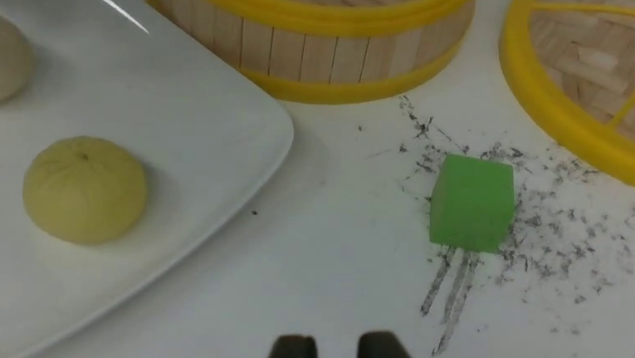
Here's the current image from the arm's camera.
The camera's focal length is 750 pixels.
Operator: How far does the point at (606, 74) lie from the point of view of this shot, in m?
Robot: Around 0.46 metres
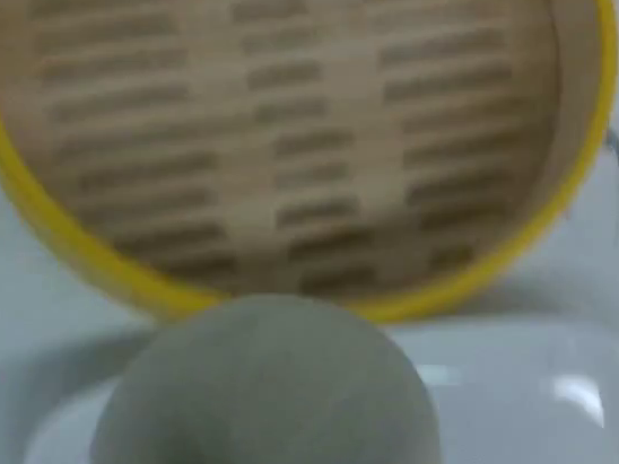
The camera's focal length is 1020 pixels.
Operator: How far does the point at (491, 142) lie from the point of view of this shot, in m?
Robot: Around 0.38 metres
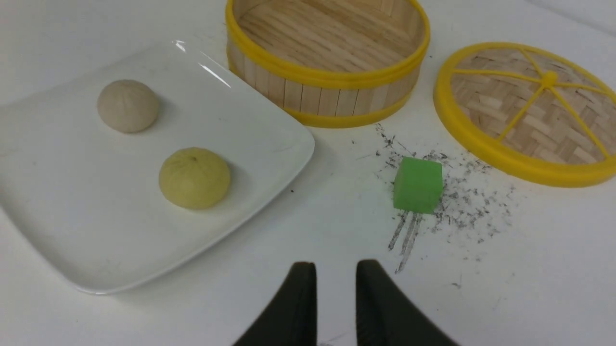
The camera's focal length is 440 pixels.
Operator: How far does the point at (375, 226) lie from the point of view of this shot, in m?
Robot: Around 0.38 metres
